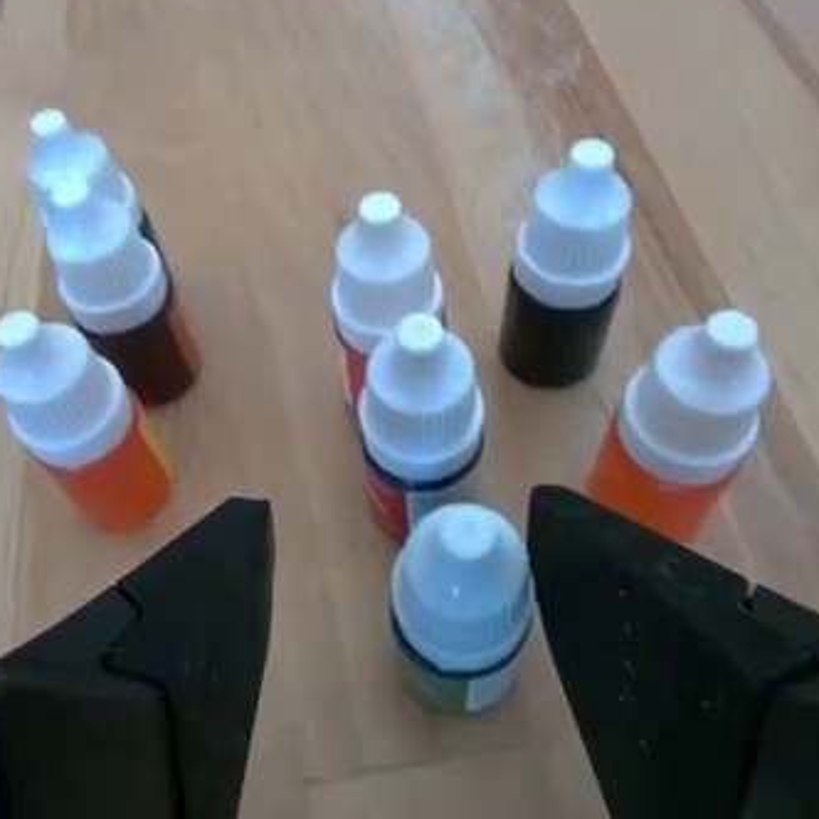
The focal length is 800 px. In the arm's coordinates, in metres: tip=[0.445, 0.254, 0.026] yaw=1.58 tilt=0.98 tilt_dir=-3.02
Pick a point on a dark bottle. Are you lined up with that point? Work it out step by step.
Dark bottle: at (566, 265)
Going straight down, the gripper lands at: (403, 513)
Offset right in the image ≈ 0.027 m
Offset up in the image ≈ 0.038 m
Image right, in the arm's axes = (cos(yaw), sin(yaw)) = (cos(1.58), sin(1.58)) = (-0.009, 1.000)
Image up, in the arm's axes = (-sin(yaw), cos(yaw)) = (-1.000, -0.009)
Move = offset right × image right + offset up × image up = 0.027 × (-0.009, 1.000) + 0.038 × (-1.000, -0.009) = (-0.038, 0.027) m
Target = tip + move = (0.445, 0.254) + (-0.038, 0.027) = (0.407, 0.281) m
Distance to move = √((-0.038)² + 0.027²) = 0.047 m
Lined up (within 0.02 m)? 0.047 ≥ 0.02, so no
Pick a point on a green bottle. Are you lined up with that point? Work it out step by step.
Green bottle: at (465, 608)
Going straight down, the gripper lands at: (403, 513)
Offset right in the image ≈ 0.007 m
Offset up in the image ≈ -0.014 m
Image right, in the arm's axes = (cos(yaw), sin(yaw)) = (cos(1.58), sin(1.58)) = (-0.009, 1.000)
Image up, in the arm's axes = (-sin(yaw), cos(yaw)) = (-1.000, -0.009)
Move = offset right × image right + offset up × image up = 0.007 × (-0.009, 1.000) + (-0.014) × (-1.000, -0.009) = (0.014, 0.007) m
Target = tip + move = (0.445, 0.254) + (0.014, 0.007) = (0.459, 0.261) m
Distance to move = √(0.014² + 0.007²) = 0.016 m
Lined up (within 0.02 m)? 0.016 < 0.02, so yes
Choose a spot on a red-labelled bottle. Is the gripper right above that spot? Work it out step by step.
Red-labelled bottle: at (415, 428)
Going straight down, the gripper lands at: (403, 513)
Offset right in the image ≈ 0.002 m
Offset up in the image ≈ 0.008 m
Image right, in the arm's axes = (cos(yaw), sin(yaw)) = (cos(1.58), sin(1.58)) = (-0.009, 1.000)
Image up, in the arm's axes = (-sin(yaw), cos(yaw)) = (-1.000, -0.009)
Move = offset right × image right + offset up × image up = 0.002 × (-0.009, 1.000) + 0.008 × (-1.000, -0.009) = (-0.008, 0.002) m
Target = tip + move = (0.445, 0.254) + (-0.008, 0.002) = (0.437, 0.256) m
Distance to move = √((-0.008)² + 0.002²) = 0.008 m
Lined up (within 0.02 m)? 0.008 < 0.02, so yes
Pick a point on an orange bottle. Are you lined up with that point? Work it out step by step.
Orange bottle: at (70, 425)
Going straight down, the gripper lands at: (403, 513)
Offset right in the image ≈ -0.048 m
Offset up in the image ≈ 0.013 m
Image right, in the arm's axes = (cos(yaw), sin(yaw)) = (cos(1.58), sin(1.58)) = (-0.009, 1.000)
Image up, in the arm's axes = (-sin(yaw), cos(yaw)) = (-1.000, -0.009)
Move = offset right × image right + offset up × image up = -0.048 × (-0.009, 1.000) + 0.013 × (-1.000, -0.009) = (-0.013, -0.048) m
Target = tip + move = (0.445, 0.254) + (-0.013, -0.048) = (0.432, 0.206) m
Distance to move = √((-0.013)² + (-0.048)²) = 0.050 m
Lined up (within 0.02 m)? 0.050 ≥ 0.02, so no
